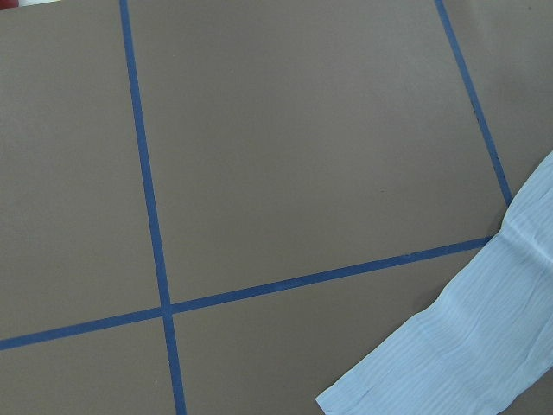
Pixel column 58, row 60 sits 48.4 cm from the camera.
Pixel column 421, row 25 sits 51.6 cm from the camera.
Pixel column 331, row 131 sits 47.6 cm from the camera.
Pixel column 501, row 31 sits 51.8 cm from the camera.
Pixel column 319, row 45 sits 50.3 cm from the camera.
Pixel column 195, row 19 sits 50.5 cm from the camera.
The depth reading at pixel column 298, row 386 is 40.8 cm.
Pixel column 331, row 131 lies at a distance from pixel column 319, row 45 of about 11.7 cm.
